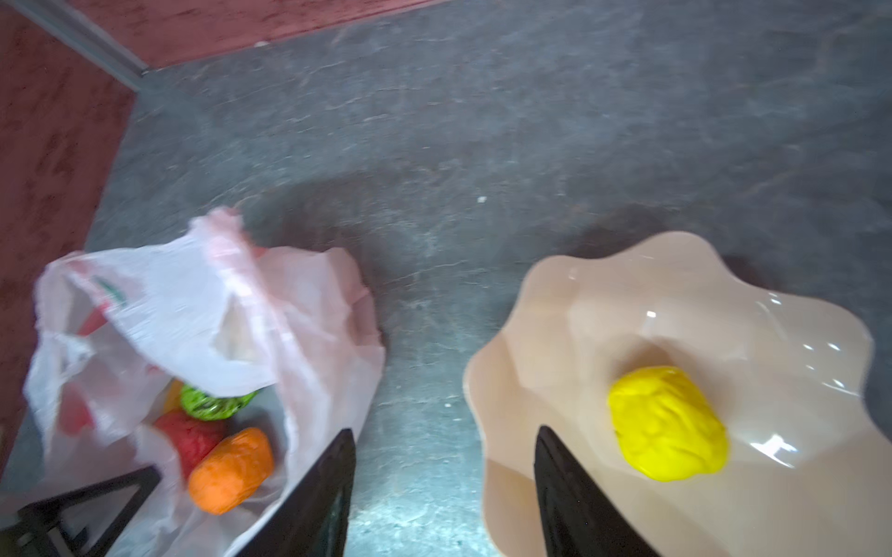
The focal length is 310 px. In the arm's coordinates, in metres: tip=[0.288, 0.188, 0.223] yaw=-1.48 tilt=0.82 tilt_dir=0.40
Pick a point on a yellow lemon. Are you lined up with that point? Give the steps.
Yellow lemon: pixel (668, 424)
Going straight down, the gripper lands at: (502, 403)
Gap right in the image ≈ 0.106 m
Gap up in the image ≈ -0.008 m
Image right, in the arm's axes = (cos(yaw), sin(yaw)) = (cos(-1.48), sin(-1.48)) = (0.091, -0.996)
Image up, in the arm's axes = (-sin(yaw), cos(yaw)) = (0.996, 0.091)
Move = gap right × image right + gap up × image up = 0.106 × (0.091, -0.996) + (-0.008) × (0.996, 0.091) = (0.002, -0.106) m
Target = tip + move = (0.288, 0.188) + (0.002, -0.106) = (0.290, 0.082) m
Distance to move = √(0.002² + (-0.106)²) = 0.106 m
Lined up (within 0.02 m)? 0.106 ≥ 0.02, so no
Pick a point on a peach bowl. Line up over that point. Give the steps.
Peach bowl: pixel (579, 313)
Going straight down, the gripper lands at: (502, 403)
Gap right in the image ≈ 0.065 m
Gap up in the image ≈ 0.066 m
Image right, in the arm's axes = (cos(yaw), sin(yaw)) = (cos(-1.48), sin(-1.48)) = (0.091, -0.996)
Image up, in the arm's axes = (-sin(yaw), cos(yaw)) = (0.996, 0.091)
Move = gap right × image right + gap up × image up = 0.065 × (0.091, -0.996) + 0.066 × (0.996, 0.091) = (0.072, -0.059) m
Target = tip + move = (0.288, 0.188) + (0.072, -0.059) = (0.360, 0.129) m
Distance to move = √(0.072² + (-0.059)²) = 0.093 m
Lined up before the move (within 0.02 m)? 0.093 ≥ 0.02, so no
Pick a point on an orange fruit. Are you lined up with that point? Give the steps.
Orange fruit: pixel (231, 469)
Going straight down, the gripper lands at: (502, 403)
Gap right in the image ≈ -0.245 m
Gap up in the image ≈ -0.057 m
Image right, in the arm's axes = (cos(yaw), sin(yaw)) = (cos(-1.48), sin(-1.48)) = (0.091, -0.996)
Image up, in the arm's axes = (-sin(yaw), cos(yaw)) = (0.996, 0.091)
Move = gap right × image right + gap up × image up = -0.245 × (0.091, -0.996) + (-0.057) × (0.996, 0.091) = (-0.079, 0.239) m
Target = tip + move = (0.288, 0.188) + (-0.079, 0.239) = (0.209, 0.427) m
Distance to move = √((-0.079)² + 0.239²) = 0.252 m
Lined up (within 0.02 m)? 0.252 ≥ 0.02, so no
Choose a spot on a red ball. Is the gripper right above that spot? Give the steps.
Red ball: pixel (193, 433)
Going straight down, the gripper lands at: (502, 403)
Gap right in the image ≈ -0.304 m
Gap up in the image ≈ -0.033 m
Image right, in the arm's axes = (cos(yaw), sin(yaw)) = (cos(-1.48), sin(-1.48)) = (0.091, -0.996)
Image up, in the arm's axes = (-sin(yaw), cos(yaw)) = (0.996, 0.091)
Move = gap right × image right + gap up × image up = -0.304 × (0.091, -0.996) + (-0.033) × (0.996, 0.091) = (-0.061, 0.300) m
Target = tip + move = (0.288, 0.188) + (-0.061, 0.300) = (0.227, 0.488) m
Distance to move = √((-0.061)² + 0.300²) = 0.306 m
Lined up (within 0.02 m)? 0.306 ≥ 0.02, so no
